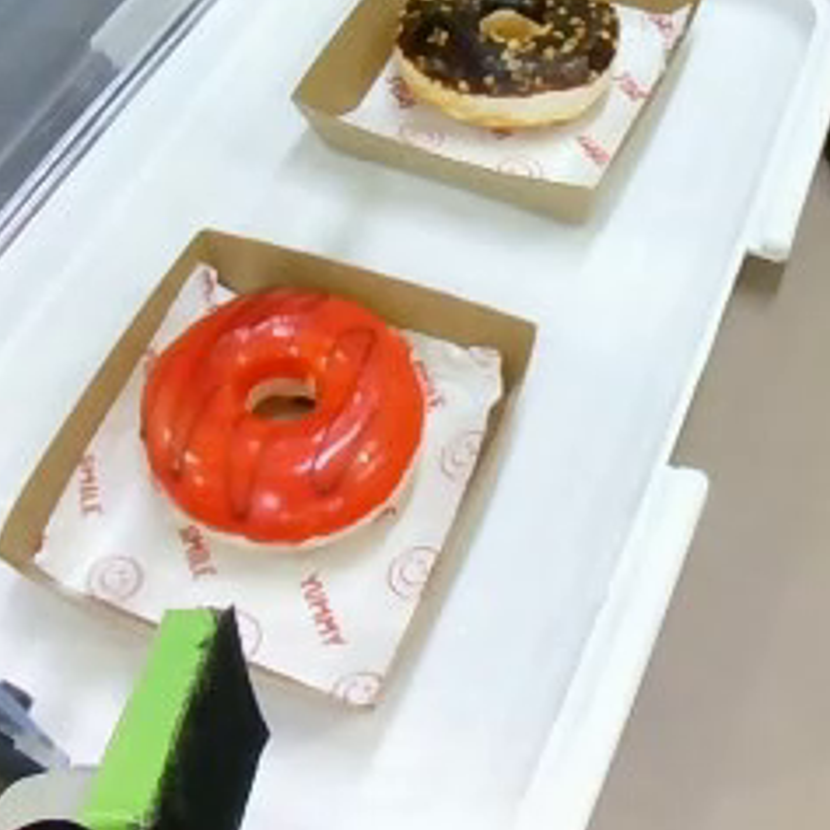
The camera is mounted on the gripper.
**Holding the camera still, in which sideways direction must the donut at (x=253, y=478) be moved to be centred in the image?**
Right.

**Does the donut have a width above 12 centimeters?**
No.

